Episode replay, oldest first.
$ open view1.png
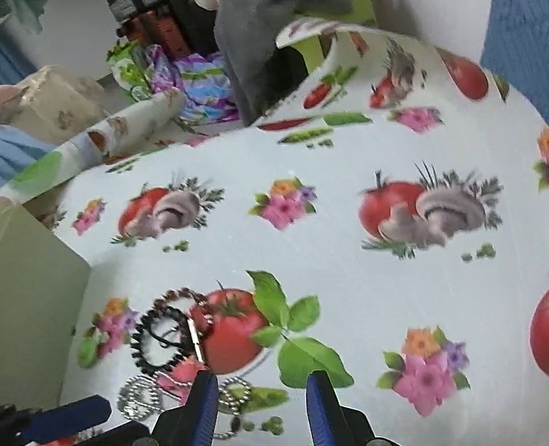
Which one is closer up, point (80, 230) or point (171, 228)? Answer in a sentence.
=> Weighing point (80, 230) against point (171, 228) for camera distance, the nearer is point (171, 228).
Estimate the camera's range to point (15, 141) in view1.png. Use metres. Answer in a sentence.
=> Seen from the camera, point (15, 141) in view1.png lies at a depth of 0.539 metres.
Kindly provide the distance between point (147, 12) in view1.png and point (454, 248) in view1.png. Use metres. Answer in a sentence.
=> From point (147, 12) in view1.png to point (454, 248) in view1.png it is 1.612 metres.
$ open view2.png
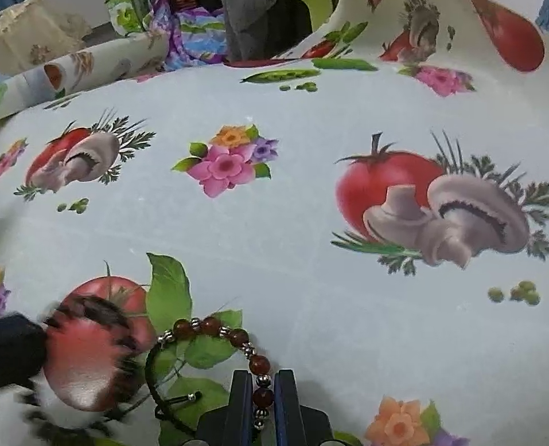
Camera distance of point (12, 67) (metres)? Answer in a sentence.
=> Point (12, 67) sits 0.520 metres from the camera.
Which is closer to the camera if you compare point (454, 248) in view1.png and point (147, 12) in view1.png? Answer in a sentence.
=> Comparing how far point (454, 248) in view1.png and point (147, 12) in view1.png are from the camera, the nearer is point (454, 248) in view1.png.
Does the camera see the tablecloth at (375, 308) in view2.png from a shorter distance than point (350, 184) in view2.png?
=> yes
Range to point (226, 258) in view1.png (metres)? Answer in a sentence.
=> Seen from the camera, point (226, 258) in view1.png lies at a depth of 0.278 metres.
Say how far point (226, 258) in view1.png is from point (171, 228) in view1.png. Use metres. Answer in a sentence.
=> Point (226, 258) in view1.png and point (171, 228) in view1.png are 0.072 metres apart.
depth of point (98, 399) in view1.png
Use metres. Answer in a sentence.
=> The distance from the camera to point (98, 399) in view1.png comes out to 0.173 metres.
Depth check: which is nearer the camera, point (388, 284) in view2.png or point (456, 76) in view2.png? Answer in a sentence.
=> Of point (388, 284) in view2.png and point (456, 76) in view2.png, the camera is closer to point (388, 284) in view2.png.
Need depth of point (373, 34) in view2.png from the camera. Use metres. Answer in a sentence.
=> From the lens, point (373, 34) in view2.png is about 0.386 metres away.
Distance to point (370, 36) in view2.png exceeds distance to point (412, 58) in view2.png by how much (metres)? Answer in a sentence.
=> Relative to the camera, point (370, 36) in view2.png is deeper than point (412, 58) in view2.png by 0.080 metres.
